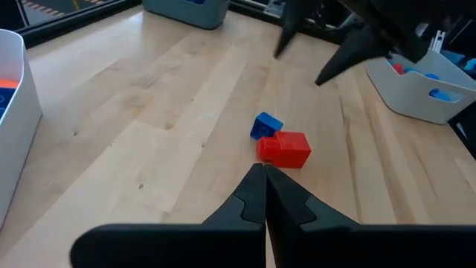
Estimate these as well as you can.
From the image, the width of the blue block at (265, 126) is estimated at 27 millimetres.
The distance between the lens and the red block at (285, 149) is 270 millimetres.
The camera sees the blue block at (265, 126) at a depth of 298 millimetres.
